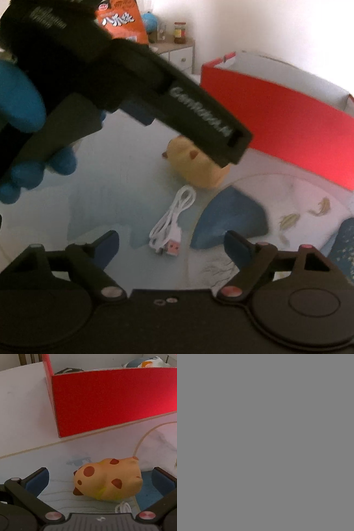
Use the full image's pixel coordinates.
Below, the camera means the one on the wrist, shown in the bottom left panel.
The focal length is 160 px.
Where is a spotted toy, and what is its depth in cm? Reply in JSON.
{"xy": [108, 480], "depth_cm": 15.4}
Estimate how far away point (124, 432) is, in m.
0.26
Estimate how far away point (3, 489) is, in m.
0.08
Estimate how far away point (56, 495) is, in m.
0.18
